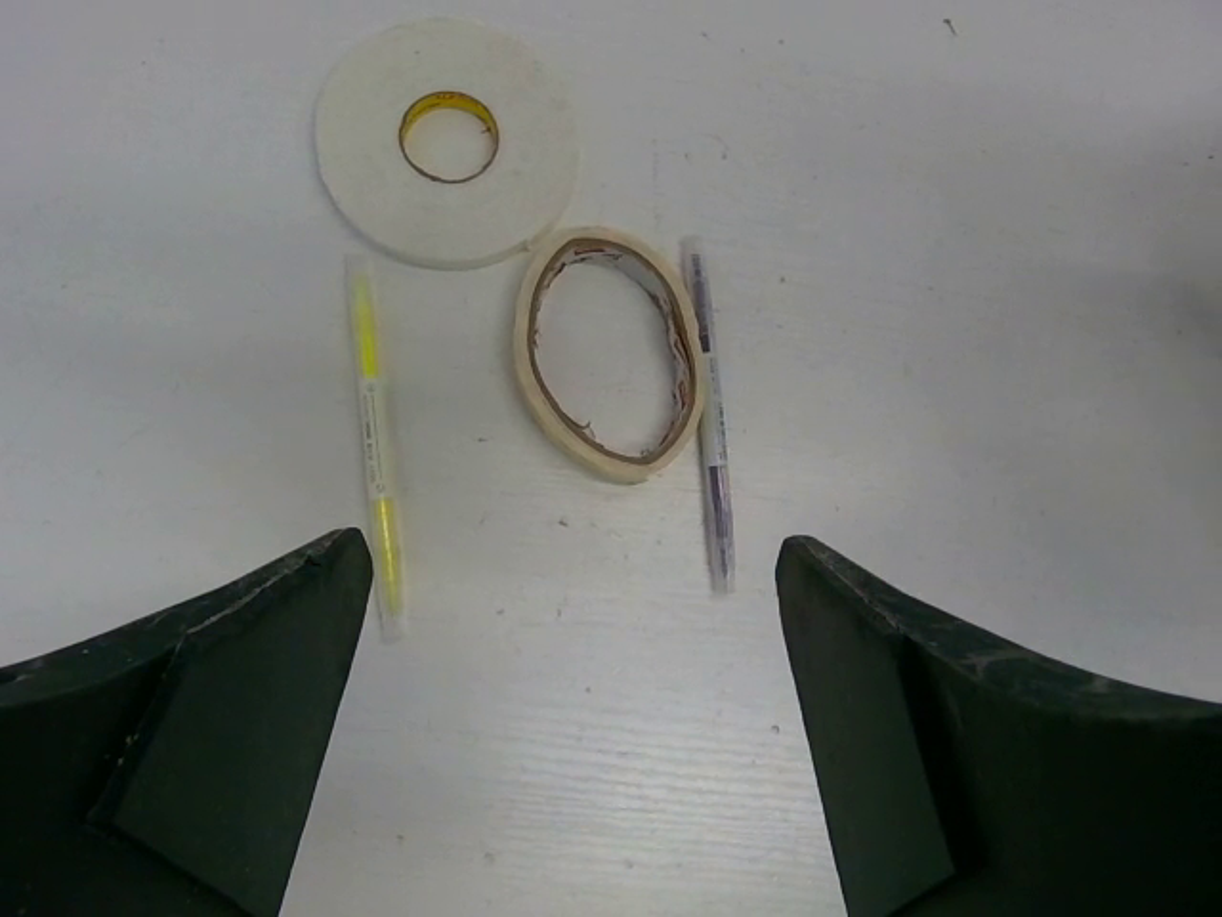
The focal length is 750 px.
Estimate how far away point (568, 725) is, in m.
0.29
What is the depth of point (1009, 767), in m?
0.07
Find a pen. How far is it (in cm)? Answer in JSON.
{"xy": [718, 516], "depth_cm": 31.4}
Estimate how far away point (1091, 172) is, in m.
0.36
